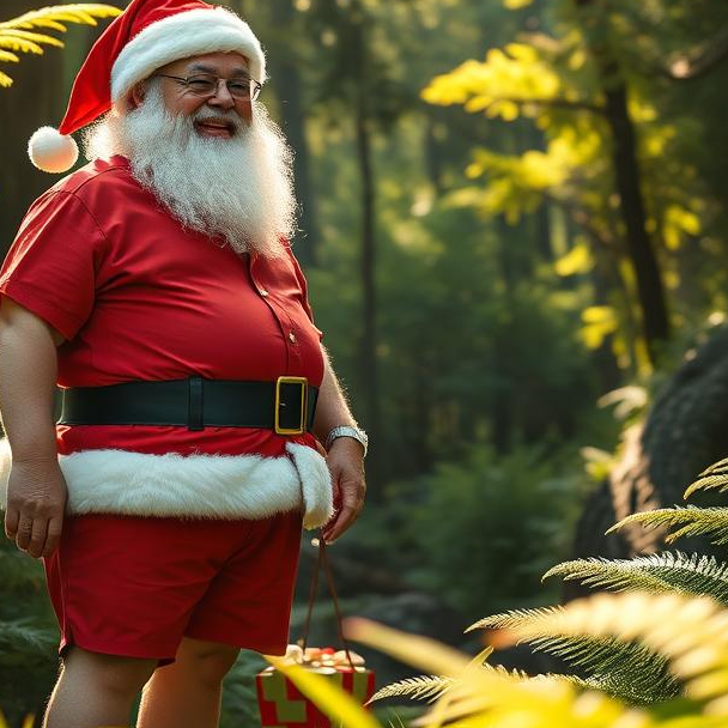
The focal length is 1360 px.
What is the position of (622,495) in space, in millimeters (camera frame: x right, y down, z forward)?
(1060, 537, 5601)

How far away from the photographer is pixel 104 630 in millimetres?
2973

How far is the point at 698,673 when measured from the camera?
2445 millimetres

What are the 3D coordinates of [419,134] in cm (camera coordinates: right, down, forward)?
(187, -772, 4543)

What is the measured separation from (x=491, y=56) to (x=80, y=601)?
8878 millimetres

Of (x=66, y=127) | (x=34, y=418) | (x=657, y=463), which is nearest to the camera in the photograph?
(x=34, y=418)

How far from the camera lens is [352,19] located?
84.7ft

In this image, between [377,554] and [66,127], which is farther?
[377,554]

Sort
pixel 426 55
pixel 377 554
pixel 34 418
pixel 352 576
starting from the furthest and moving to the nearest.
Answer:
pixel 426 55 > pixel 377 554 > pixel 352 576 > pixel 34 418

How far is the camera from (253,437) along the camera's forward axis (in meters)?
3.16

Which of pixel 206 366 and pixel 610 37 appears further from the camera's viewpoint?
pixel 610 37

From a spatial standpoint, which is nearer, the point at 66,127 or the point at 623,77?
the point at 66,127

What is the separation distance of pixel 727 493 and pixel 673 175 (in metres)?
6.58

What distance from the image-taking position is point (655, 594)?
7.87 feet

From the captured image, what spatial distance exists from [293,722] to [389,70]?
2453cm

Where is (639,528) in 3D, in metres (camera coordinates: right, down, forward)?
(0.98, 0.59, 4.86)

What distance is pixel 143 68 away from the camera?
3.49 m

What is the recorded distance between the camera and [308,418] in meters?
3.32

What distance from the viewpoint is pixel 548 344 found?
3008 cm

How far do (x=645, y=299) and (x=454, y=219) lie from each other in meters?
20.6

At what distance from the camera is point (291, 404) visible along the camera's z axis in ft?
10.6

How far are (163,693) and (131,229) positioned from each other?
1.10 metres

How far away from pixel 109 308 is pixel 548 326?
2738 cm
